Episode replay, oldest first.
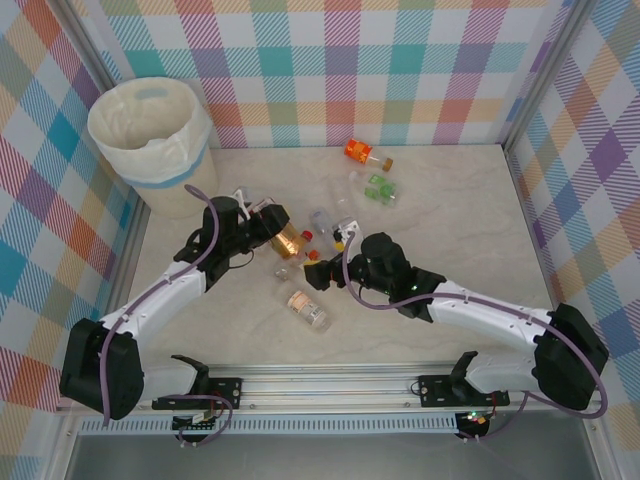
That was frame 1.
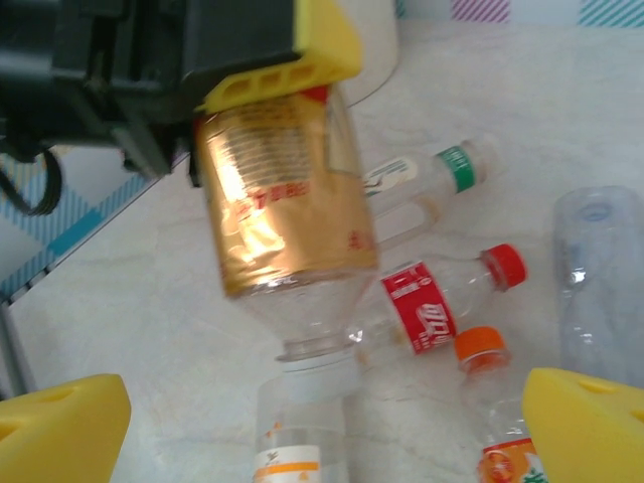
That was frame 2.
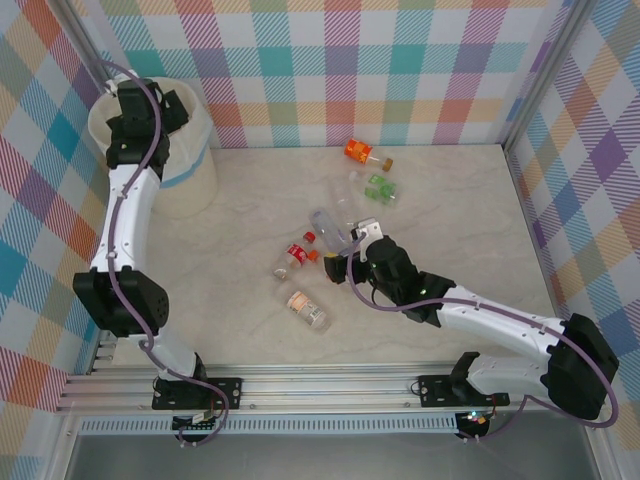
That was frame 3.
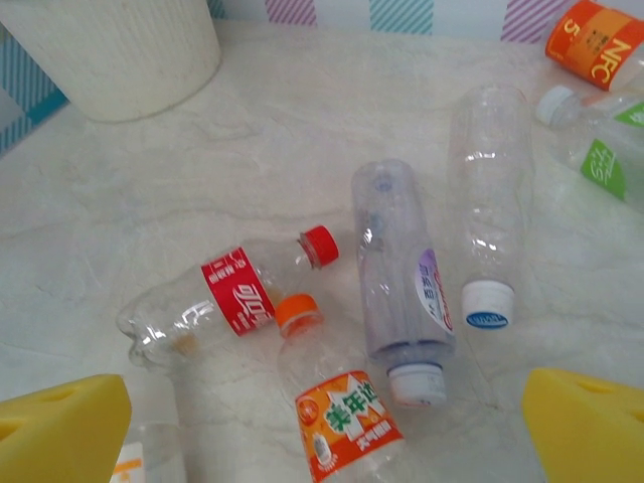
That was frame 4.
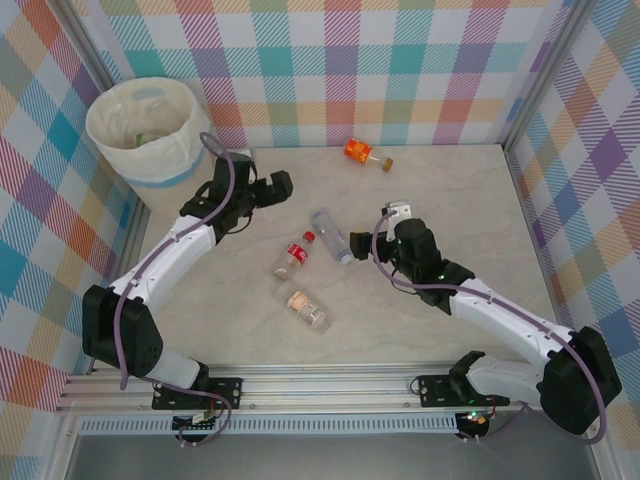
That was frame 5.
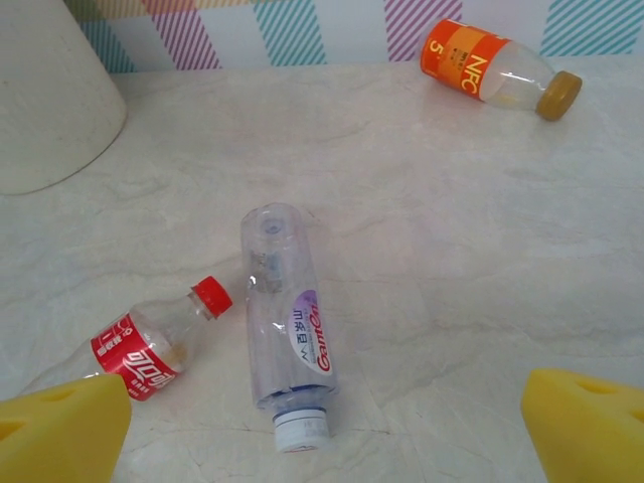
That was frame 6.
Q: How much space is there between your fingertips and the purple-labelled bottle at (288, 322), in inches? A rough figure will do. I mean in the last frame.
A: 6 inches
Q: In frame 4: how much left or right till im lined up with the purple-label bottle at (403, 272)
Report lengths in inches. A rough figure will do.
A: right by 2 inches
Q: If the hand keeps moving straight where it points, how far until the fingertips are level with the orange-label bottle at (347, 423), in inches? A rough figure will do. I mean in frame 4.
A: 3 inches
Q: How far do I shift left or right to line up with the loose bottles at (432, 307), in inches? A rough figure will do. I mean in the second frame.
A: right by 3 inches
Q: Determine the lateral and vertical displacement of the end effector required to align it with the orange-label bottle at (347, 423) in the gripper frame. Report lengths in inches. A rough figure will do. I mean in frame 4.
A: right by 1 inch, then down by 4 inches
